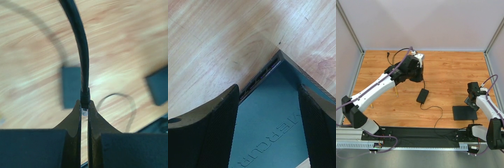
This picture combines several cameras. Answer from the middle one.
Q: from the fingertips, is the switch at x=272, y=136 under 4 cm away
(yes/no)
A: No.
